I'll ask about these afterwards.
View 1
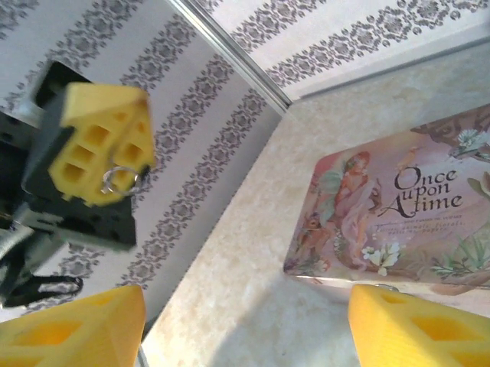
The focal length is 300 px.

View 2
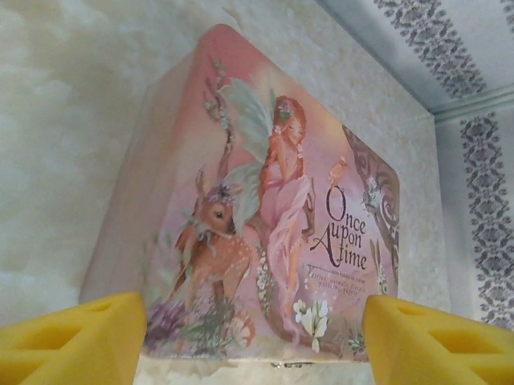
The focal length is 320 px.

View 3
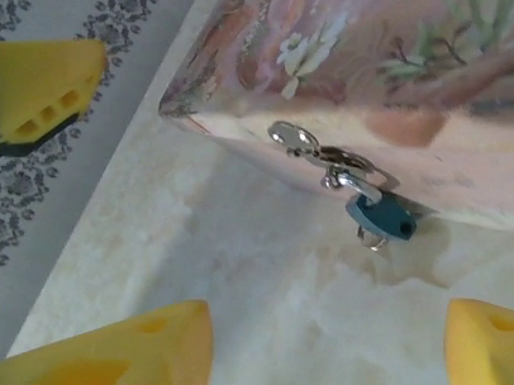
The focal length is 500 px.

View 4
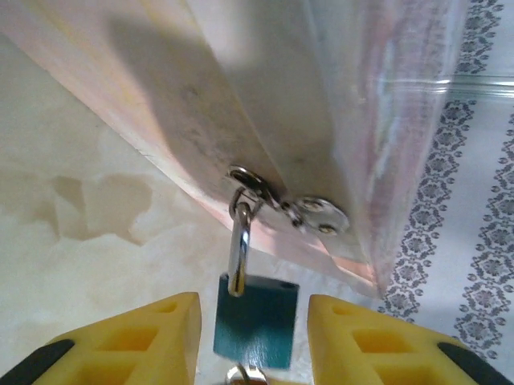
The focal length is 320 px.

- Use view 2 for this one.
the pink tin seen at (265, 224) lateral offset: Right: 6 millimeters
